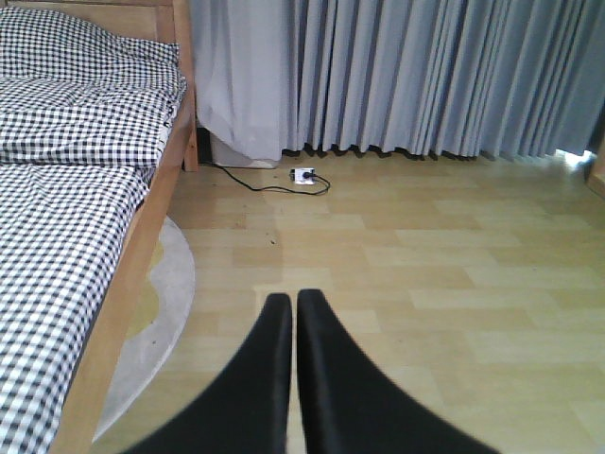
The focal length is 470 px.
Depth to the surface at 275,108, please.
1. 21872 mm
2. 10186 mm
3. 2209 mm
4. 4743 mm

3. 2209 mm

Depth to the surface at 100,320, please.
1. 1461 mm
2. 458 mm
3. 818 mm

3. 818 mm

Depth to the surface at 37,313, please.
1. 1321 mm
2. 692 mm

2. 692 mm

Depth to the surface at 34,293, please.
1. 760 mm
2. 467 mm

1. 760 mm

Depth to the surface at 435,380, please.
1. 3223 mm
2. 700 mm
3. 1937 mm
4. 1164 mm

4. 1164 mm

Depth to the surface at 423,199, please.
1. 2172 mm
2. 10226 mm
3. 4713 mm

1. 2172 mm

